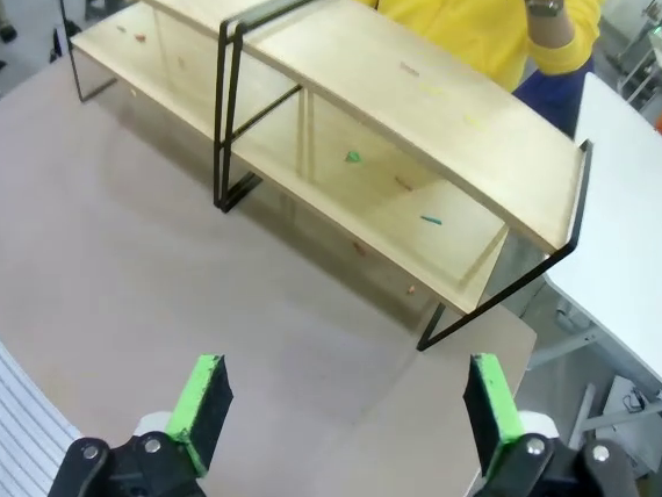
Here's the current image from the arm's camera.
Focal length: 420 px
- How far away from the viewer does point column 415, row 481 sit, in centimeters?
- About 54.9 cm.
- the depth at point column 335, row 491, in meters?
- 0.521 m or so.
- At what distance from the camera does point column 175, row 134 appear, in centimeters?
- Somewhere near 73.9 cm.
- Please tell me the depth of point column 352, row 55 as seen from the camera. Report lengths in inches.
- Estimated at 16.8 in.
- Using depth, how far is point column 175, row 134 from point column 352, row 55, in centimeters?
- The distance is about 44.6 cm.
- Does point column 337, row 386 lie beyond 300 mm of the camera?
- Yes.
